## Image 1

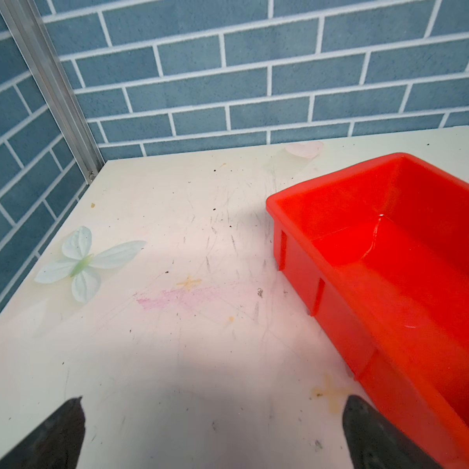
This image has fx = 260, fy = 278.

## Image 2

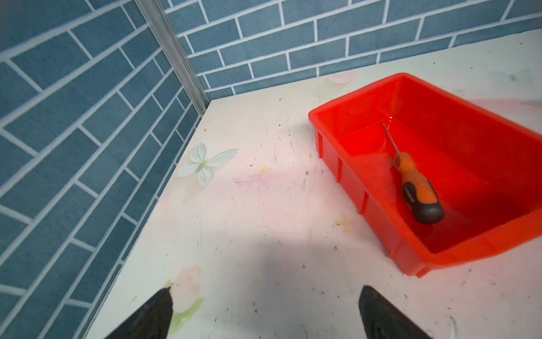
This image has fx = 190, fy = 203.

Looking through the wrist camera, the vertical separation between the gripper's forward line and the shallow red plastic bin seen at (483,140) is 1.5 inches up.
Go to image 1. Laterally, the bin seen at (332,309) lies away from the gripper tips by 3.1 inches to the right.
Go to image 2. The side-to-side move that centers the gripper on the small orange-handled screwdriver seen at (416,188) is 5.9 inches to the right.
